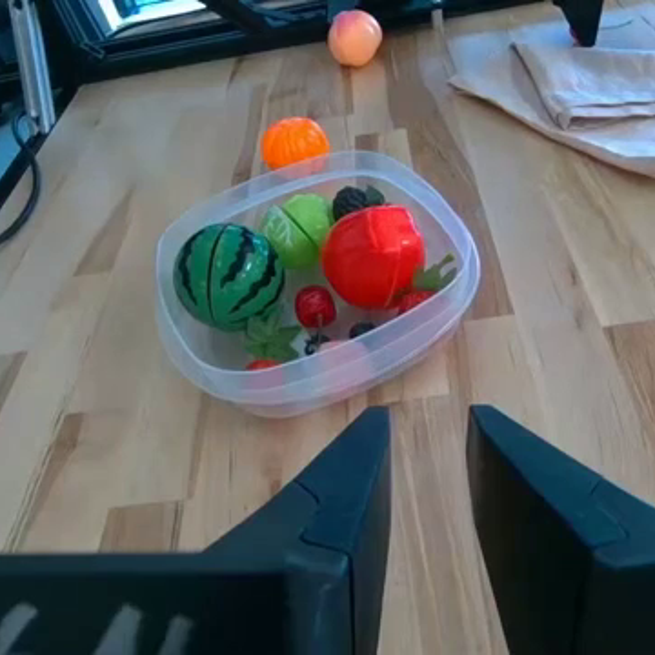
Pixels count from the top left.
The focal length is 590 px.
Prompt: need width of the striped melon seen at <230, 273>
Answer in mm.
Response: about 57 millimeters

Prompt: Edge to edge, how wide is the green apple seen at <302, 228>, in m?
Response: about 0.04 meters

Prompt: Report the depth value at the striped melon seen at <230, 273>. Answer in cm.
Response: about 30 centimeters

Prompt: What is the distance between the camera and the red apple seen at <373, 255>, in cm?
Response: about 30 centimeters

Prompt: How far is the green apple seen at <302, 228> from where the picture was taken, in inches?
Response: about 13 inches

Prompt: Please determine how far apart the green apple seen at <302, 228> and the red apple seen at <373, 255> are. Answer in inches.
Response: about 2 inches

